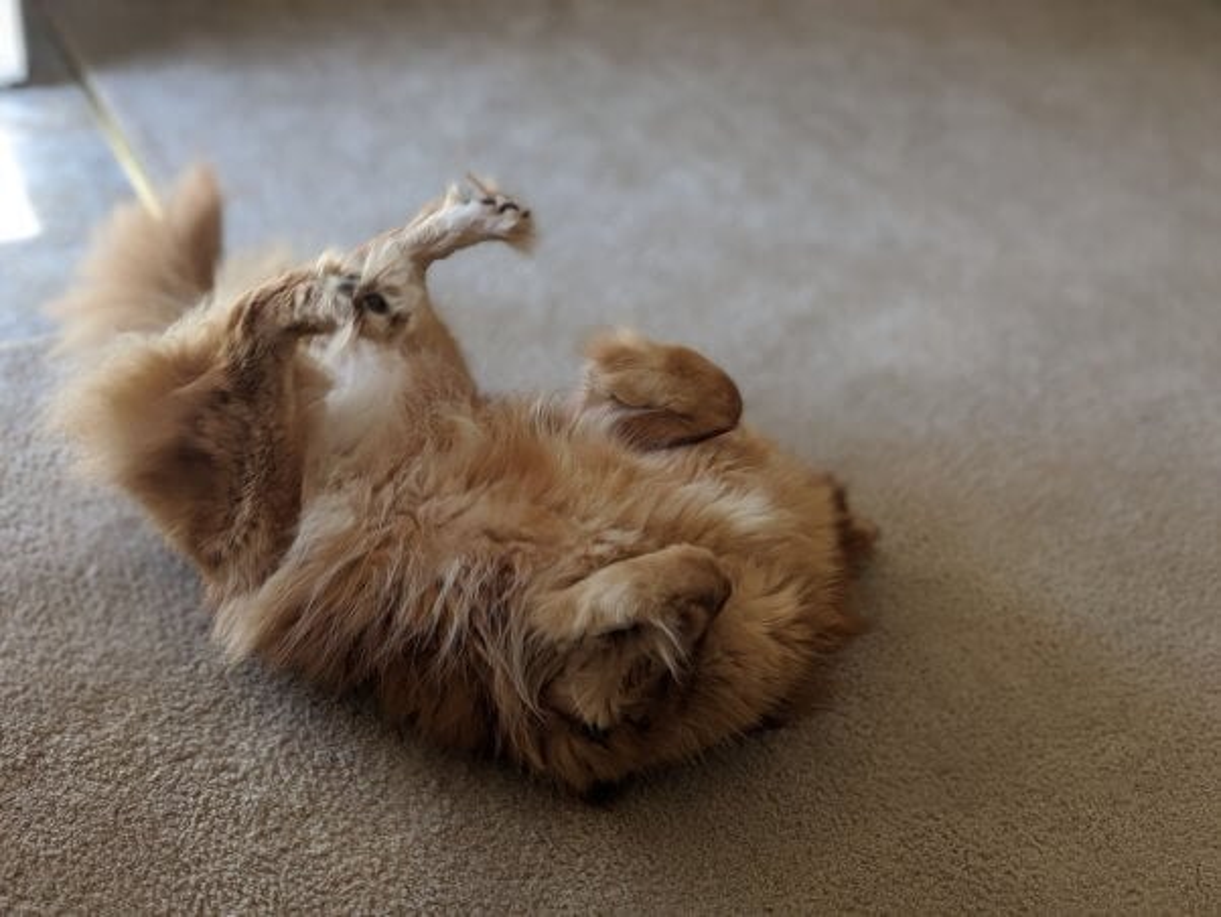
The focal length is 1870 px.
the fluffy orange animal z-depth (metres) = 0.988
